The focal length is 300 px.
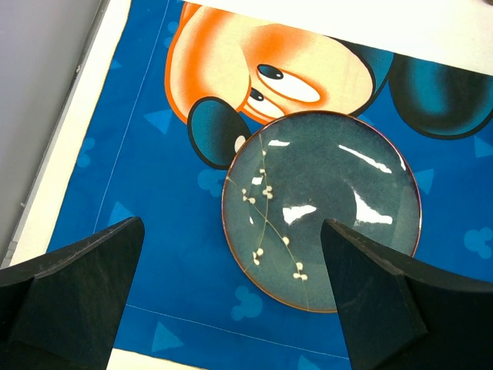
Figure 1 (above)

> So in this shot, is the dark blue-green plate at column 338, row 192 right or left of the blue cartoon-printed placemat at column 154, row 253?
right
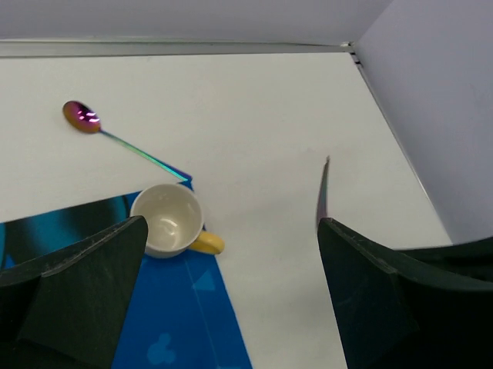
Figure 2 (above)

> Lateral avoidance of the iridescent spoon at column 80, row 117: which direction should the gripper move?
right
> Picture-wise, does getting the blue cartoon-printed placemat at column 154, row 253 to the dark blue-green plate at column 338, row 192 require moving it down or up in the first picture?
up
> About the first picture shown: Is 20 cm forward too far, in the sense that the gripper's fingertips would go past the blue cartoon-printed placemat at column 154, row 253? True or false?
true
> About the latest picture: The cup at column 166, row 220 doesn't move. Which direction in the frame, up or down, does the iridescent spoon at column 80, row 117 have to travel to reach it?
down
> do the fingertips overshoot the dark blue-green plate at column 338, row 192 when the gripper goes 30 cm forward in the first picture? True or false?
true
